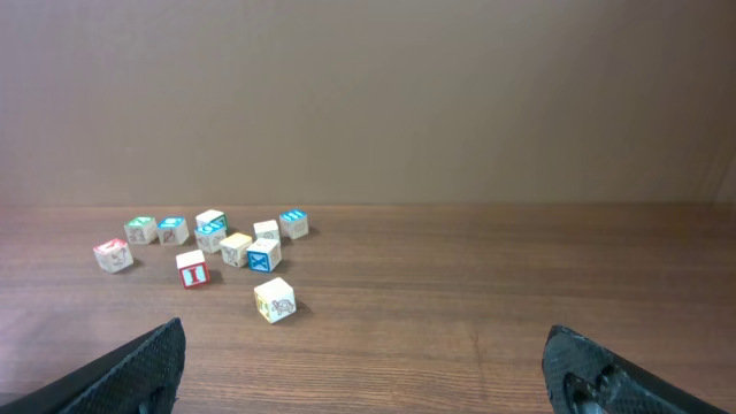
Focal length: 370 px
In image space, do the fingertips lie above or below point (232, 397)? above
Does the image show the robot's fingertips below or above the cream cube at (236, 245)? below
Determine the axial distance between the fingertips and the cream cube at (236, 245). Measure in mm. 332 millimeters
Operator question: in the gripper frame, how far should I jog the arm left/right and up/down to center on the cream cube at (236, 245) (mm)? 163 millimeters left, 168 millimeters down
